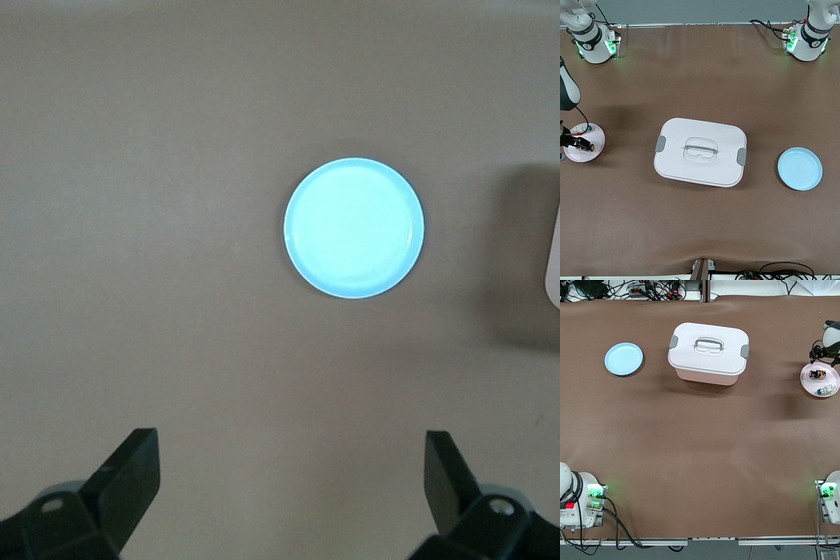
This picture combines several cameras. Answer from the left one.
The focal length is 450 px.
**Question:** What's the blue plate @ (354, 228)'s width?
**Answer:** Around 18.8 cm across.

